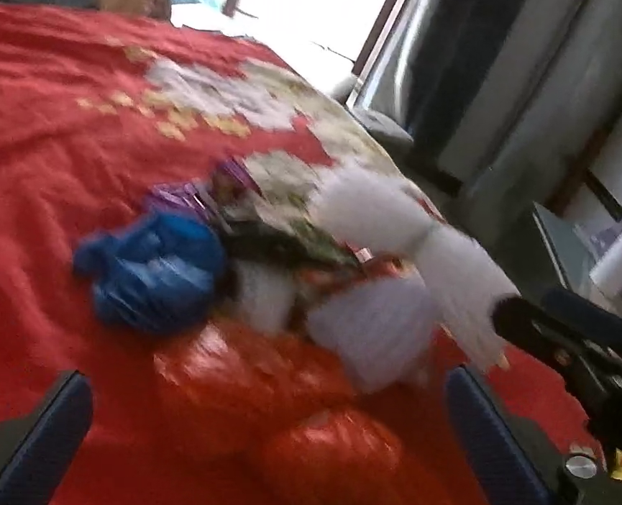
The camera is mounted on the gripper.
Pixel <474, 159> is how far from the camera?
Around 208.5 centimetres
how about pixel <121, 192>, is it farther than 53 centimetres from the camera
No
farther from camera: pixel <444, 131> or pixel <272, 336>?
Pixel <444, 131>
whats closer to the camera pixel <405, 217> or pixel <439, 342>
Pixel <405, 217>
